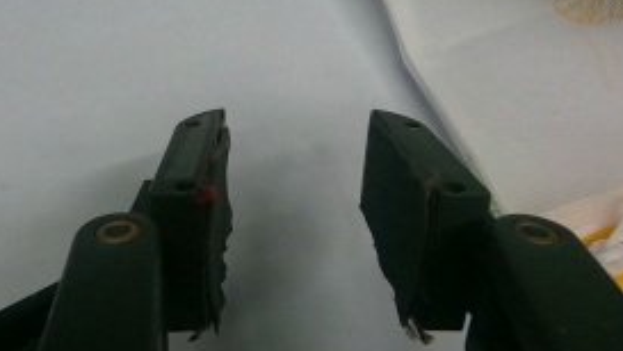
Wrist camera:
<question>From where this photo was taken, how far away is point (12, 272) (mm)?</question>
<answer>114 mm</answer>
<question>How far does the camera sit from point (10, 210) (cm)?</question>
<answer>11.8 cm</answer>
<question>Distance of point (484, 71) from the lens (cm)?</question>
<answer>15.4 cm</answer>
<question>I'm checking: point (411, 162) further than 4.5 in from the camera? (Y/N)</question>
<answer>N</answer>
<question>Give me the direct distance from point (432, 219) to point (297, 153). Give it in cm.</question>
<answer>6.4 cm</answer>
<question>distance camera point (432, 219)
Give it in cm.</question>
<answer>7.8 cm</answer>
